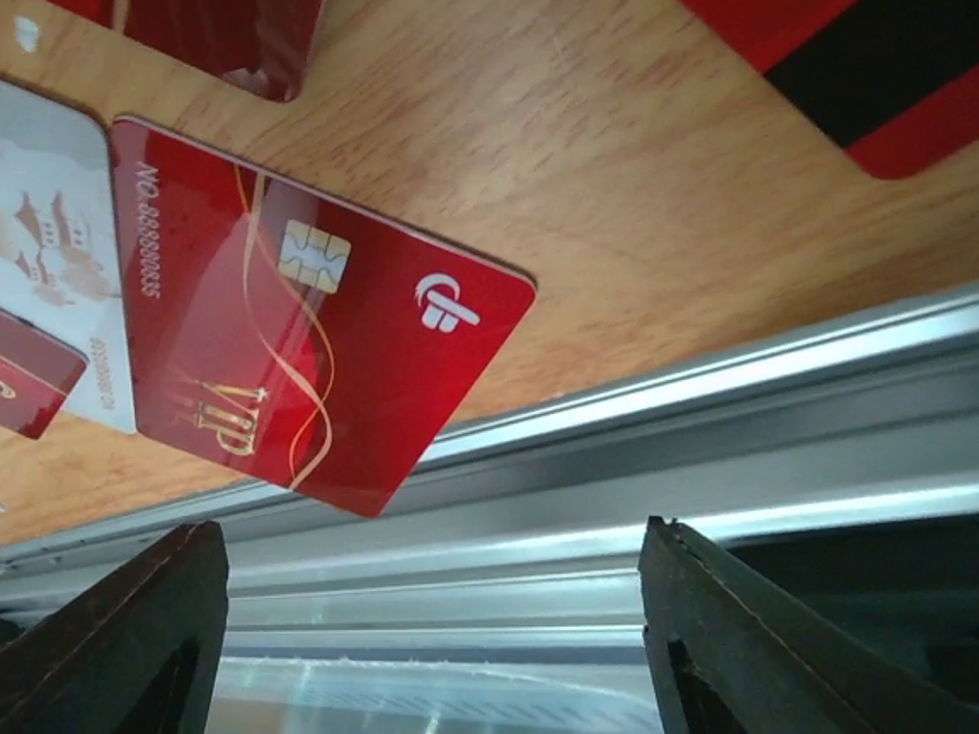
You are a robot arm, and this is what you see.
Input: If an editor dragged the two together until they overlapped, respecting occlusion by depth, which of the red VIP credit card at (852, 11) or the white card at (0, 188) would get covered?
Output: the white card
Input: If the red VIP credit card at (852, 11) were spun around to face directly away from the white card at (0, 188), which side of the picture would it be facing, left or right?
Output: right
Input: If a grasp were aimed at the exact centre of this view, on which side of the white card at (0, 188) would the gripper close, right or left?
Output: right
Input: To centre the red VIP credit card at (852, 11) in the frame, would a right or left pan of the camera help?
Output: right
